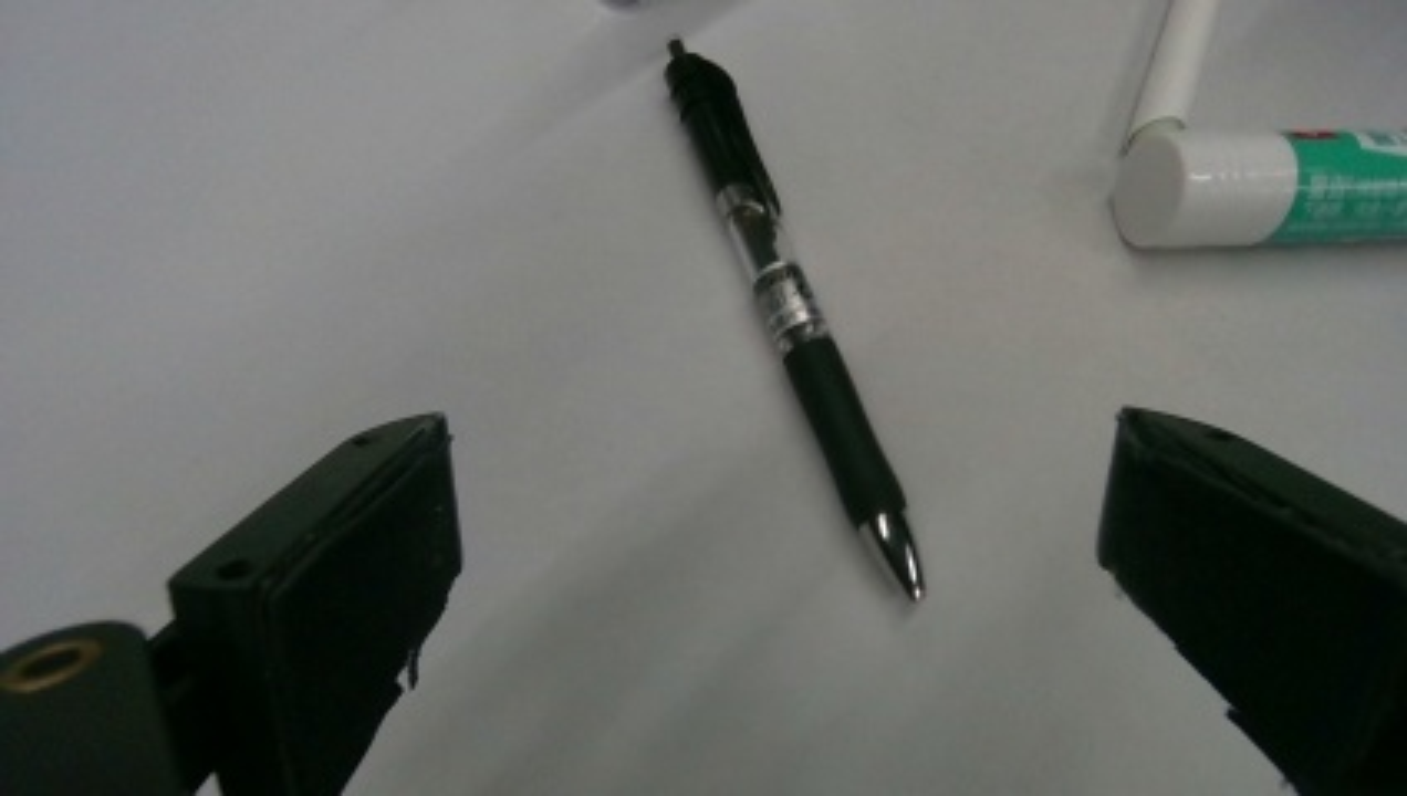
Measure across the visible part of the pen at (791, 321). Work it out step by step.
Real span ~ 1.1 cm
Edges: (768, 331), (817, 311)
Apparent span = sqrt((817 - 768)**2 + (331 - 311)**2) = 53 px
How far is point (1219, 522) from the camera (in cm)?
7.3
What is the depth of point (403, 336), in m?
0.157
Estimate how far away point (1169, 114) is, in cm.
17.7
